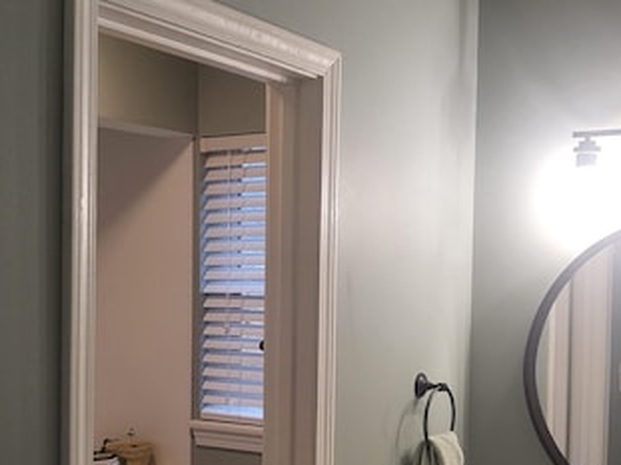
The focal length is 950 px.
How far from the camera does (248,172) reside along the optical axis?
3.16 m

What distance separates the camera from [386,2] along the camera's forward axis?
7.34 ft

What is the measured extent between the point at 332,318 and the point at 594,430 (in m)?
0.87

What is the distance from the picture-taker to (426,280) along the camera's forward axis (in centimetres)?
239

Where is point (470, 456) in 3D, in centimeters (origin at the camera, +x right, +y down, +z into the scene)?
(44, 62, 258)

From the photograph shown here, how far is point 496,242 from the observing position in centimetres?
259

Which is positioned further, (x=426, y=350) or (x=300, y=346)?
(x=426, y=350)

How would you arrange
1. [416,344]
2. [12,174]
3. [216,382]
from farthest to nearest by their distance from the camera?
[216,382] → [416,344] → [12,174]

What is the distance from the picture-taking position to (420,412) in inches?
93.4

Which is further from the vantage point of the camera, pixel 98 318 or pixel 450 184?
pixel 98 318

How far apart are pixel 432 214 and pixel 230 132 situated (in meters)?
1.00

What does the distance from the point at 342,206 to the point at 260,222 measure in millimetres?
1105

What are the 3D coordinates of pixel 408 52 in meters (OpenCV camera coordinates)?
(0.23, -0.43, 2.32)

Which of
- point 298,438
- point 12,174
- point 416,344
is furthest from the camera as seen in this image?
point 416,344

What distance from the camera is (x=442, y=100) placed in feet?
8.12

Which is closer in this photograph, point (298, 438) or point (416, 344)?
point (298, 438)

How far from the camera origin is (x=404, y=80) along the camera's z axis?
90.8 inches

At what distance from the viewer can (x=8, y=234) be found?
129 centimetres

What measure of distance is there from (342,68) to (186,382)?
4.95ft

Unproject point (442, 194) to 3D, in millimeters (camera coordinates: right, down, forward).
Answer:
(338, -95, 2467)

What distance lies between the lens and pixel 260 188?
3136 millimetres

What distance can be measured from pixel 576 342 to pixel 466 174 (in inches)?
20.9

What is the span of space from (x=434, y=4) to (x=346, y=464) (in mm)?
1163
